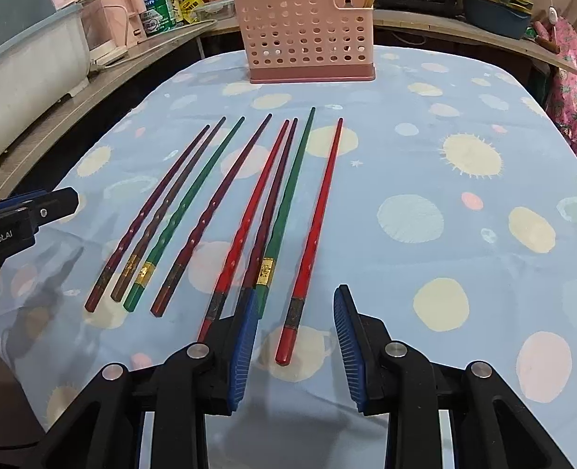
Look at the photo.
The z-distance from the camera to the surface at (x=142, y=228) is 9.0 inches.
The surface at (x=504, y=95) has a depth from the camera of 11.9 inches.
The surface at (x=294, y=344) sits 6.0 inches from the camera.
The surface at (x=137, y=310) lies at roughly 7.1 inches from the camera.
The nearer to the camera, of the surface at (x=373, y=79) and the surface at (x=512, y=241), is the surface at (x=512, y=241).
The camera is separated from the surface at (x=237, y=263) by 7.6 inches.
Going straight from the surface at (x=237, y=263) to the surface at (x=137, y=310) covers 3.2 inches.
